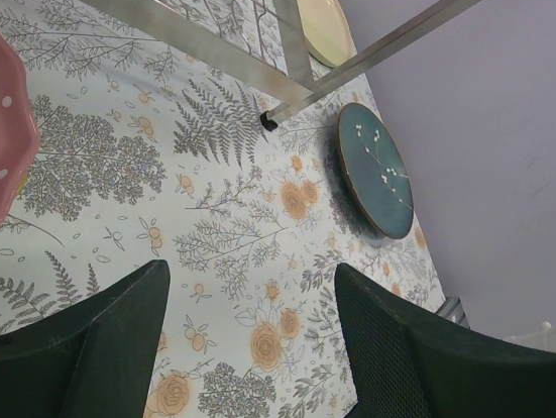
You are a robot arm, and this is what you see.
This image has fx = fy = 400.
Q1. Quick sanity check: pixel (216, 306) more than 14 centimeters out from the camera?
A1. Yes

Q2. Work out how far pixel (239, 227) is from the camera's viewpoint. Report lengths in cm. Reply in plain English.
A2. The estimated depth of pixel (239, 227) from the camera is 37.6 centimeters.

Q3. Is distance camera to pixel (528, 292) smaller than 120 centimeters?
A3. Yes

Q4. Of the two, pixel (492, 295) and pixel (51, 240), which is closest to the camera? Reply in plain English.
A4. For pixel (492, 295) versus pixel (51, 240), closer to the camera is pixel (51, 240).

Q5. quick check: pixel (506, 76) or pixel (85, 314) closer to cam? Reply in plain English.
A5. The nearer to the camera, of pixel (506, 76) and pixel (85, 314), is pixel (85, 314).

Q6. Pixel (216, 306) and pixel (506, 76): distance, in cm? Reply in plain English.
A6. Going straight from pixel (216, 306) to pixel (506, 76) covers 63.1 centimeters.

